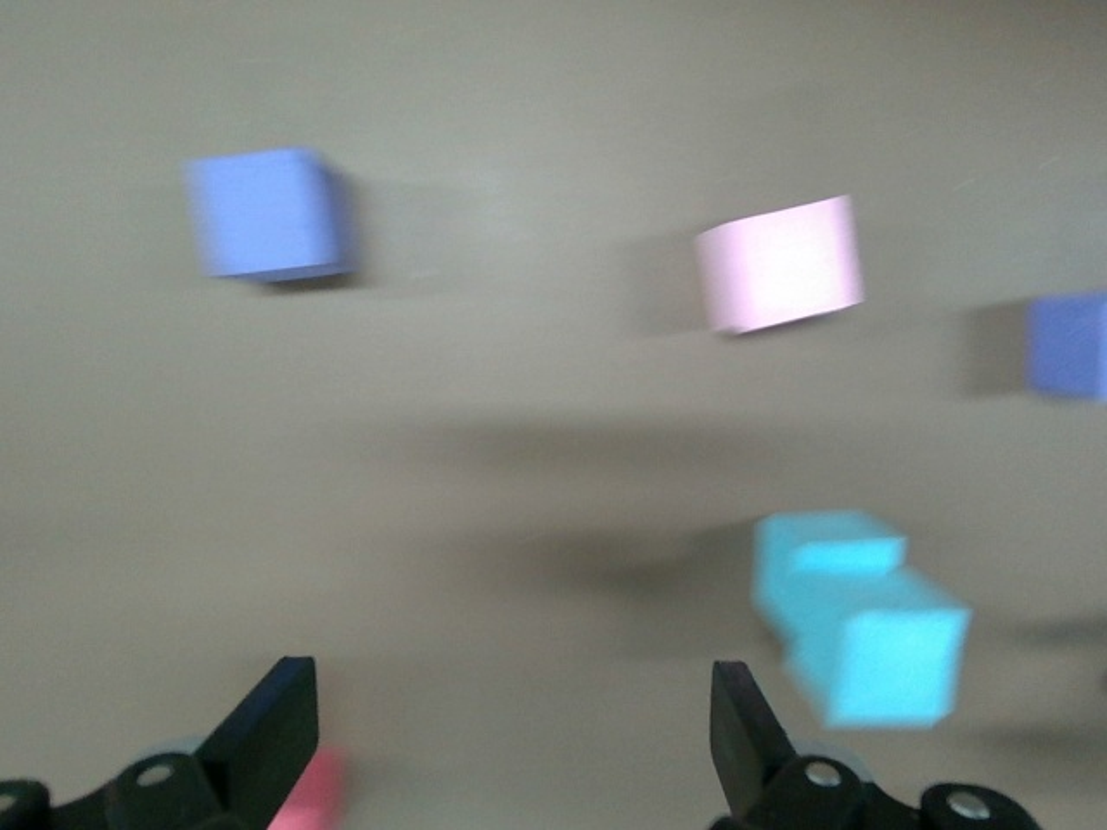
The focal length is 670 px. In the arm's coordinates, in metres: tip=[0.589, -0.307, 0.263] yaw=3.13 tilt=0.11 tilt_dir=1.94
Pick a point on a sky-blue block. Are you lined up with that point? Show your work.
Sky-blue block: at (870, 632)
Where the gripper would land: (524, 440)
Gap right in the image ≈ 0.169 m
Gap up in the image ≈ -0.075 m
Image right, in the arm's axes = (cos(yaw), sin(yaw)) = (cos(3.13), sin(3.13)) = (-1.000, 0.012)
Image up, in the arm's axes = (-sin(yaw), cos(yaw)) = (-0.012, -1.000)
Move = gap right × image right + gap up × image up = 0.169 × (-1.000, 0.012) + (-0.075) × (-0.012, -1.000) = (-0.168, 0.077) m
Target = tip + move = (0.589, -0.307) + (-0.168, 0.077) = (0.421, -0.230) m
Length of the move = √((-0.168)² + 0.077²) = 0.185 m
Lined up (within 0.02 m)? 0.185 ≥ 0.02, so no
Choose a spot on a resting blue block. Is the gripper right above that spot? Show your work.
Resting blue block: at (1066, 327)
Where the gripper would land: (524, 440)
Gap right in the image ≈ 0.329 m
Gap up in the image ≈ 0.066 m
Image right, in the arm's axes = (cos(yaw), sin(yaw)) = (cos(3.13), sin(3.13)) = (-1.000, 0.012)
Image up, in the arm's axes = (-sin(yaw), cos(yaw)) = (-0.012, -1.000)
Move = gap right × image right + gap up × image up = 0.329 × (-1.000, 0.012) + 0.066 × (-0.012, -1.000) = (-0.330, -0.062) m
Target = tip + move = (0.589, -0.307) + (-0.330, -0.062) = (0.259, -0.369) m
Length of the move = √((-0.330)² + (-0.062)²) = 0.336 m
Lined up (within 0.02 m)? 0.336 ≥ 0.02, so no
